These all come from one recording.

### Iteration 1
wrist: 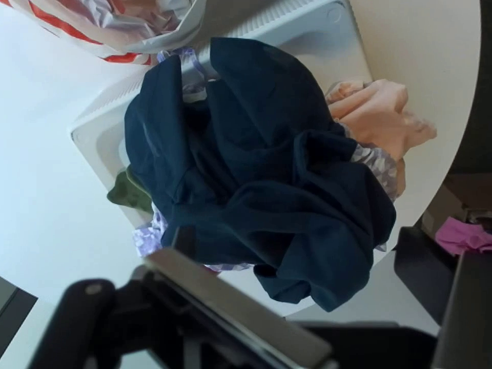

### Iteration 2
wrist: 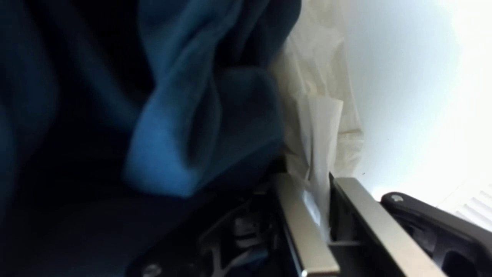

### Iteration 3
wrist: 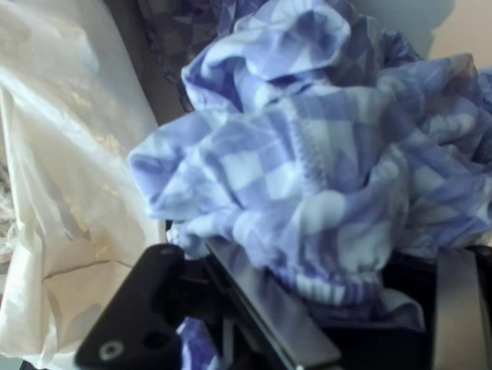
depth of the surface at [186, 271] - 0.113 m
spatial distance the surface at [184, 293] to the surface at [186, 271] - 0.007 m
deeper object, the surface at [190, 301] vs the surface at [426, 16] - the surface at [426, 16]
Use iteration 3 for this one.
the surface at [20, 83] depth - 0.151 m
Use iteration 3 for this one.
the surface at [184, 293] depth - 0.110 m
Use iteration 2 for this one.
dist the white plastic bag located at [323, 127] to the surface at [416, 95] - 0.079 m
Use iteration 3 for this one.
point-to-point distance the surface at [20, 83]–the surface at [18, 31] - 0.021 m
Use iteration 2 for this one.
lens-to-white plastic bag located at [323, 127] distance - 0.120 m
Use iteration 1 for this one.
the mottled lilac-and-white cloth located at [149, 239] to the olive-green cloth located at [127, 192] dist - 0.073 m
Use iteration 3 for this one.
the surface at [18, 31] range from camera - 0.151 m
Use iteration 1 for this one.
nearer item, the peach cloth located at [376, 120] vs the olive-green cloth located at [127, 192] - the peach cloth
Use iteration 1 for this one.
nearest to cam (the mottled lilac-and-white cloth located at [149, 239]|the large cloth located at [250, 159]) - the large cloth
